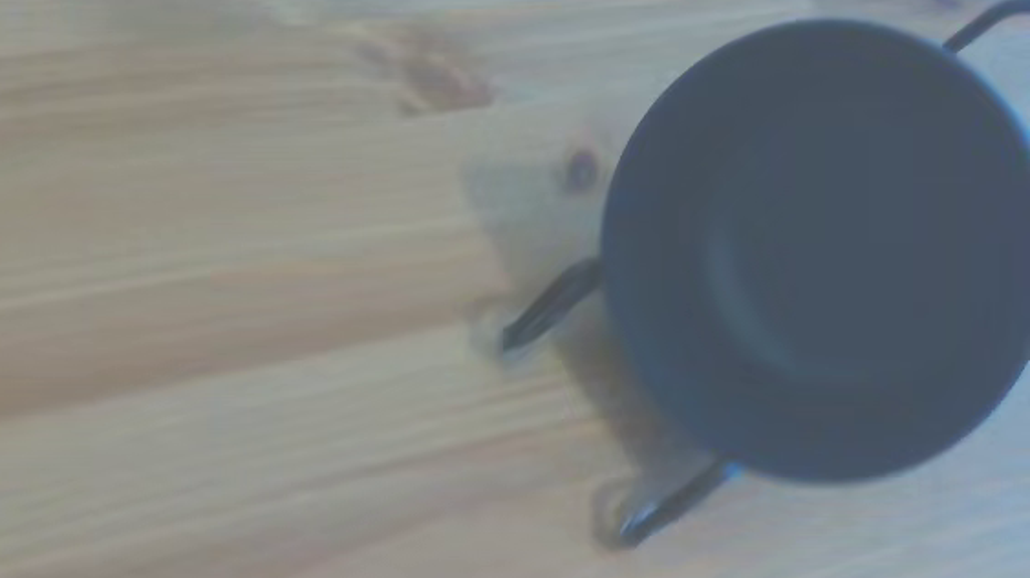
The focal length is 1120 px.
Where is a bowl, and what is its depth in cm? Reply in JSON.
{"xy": [818, 249], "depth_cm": 34.6}
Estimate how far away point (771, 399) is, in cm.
34.1
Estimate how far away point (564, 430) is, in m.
0.358
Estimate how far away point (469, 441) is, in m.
0.350
